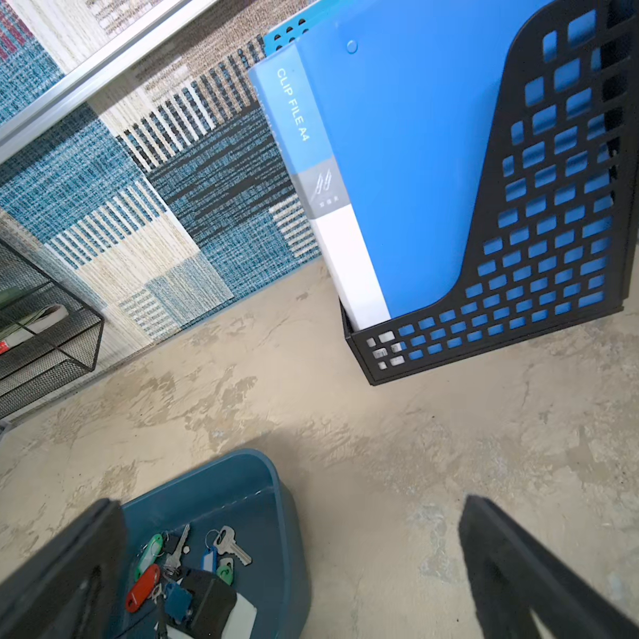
1. How far in front of the tool tip does the green-tagged key at pixel (227, 562) sit along the tool axis, ignoring sideways offset?
1) 4 in
2) 7 in
3) 11 in
2) 7 in
2. Looking at the image, does the green-tagged key at pixel (227, 562) sit to the right of the end effector?
1) Yes
2) No
2) No
